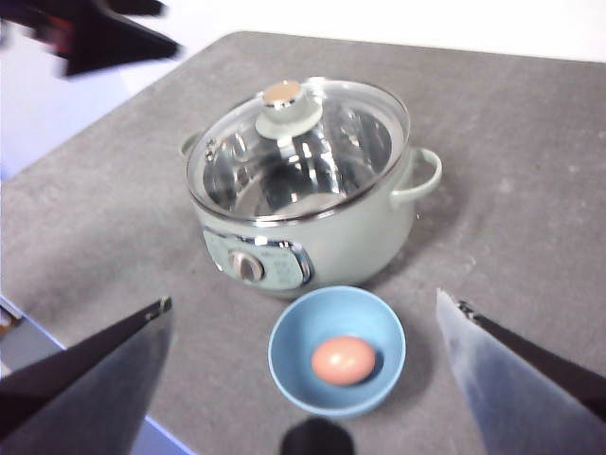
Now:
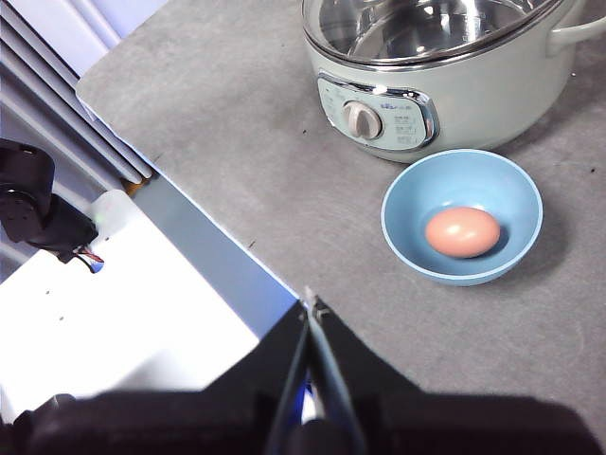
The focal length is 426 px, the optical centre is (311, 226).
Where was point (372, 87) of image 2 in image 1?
[253, 238]
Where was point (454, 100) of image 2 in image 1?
[322, 246]
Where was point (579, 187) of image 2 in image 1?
[433, 311]
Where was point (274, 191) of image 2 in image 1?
hidden
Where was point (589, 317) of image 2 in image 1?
[459, 433]
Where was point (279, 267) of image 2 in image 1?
[167, 420]
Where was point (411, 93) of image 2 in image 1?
[286, 243]
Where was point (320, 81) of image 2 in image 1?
[205, 232]
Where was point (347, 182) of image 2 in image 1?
[237, 320]
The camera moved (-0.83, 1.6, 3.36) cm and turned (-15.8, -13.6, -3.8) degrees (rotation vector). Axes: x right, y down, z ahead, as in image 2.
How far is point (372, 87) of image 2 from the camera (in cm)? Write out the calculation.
In image 1: (253, 238)
Lens distortion: small
Without the rotation = (253, 238) rotated by (15.8, 13.6, 3.8) degrees = (358, 117)
Disparity in y = 117 - 87 = 30 px
Pixels from centre = 117 - 226 = -109 px
Depth = (focal length * move down - pixels from centre * move ahead) / disparity = (426 * 1.6 - (-109) * 3.36) / 30 = (681.6 - (-366.24)) / 30 = 1047.84 / 30 = 34.9 cm
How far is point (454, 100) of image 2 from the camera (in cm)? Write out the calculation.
In image 1: (322, 246)
Lens distortion: small
Without the rotation = (322, 246) rotated by (15.8, 13.6, 3.8) degrees = (431, 129)
Disparity in y = 129 - 100 = 29 px
Pixels from centre = 129 - 226 = -97 px
Depth = (focal length * move down - pixels from centre * move ahead) / disparity = (426 * 1.6 - (-97) * 3.36) / 29 = (681.6 - (-325.92)) / 29 = 1007.52 / 29 = 34.7 cm
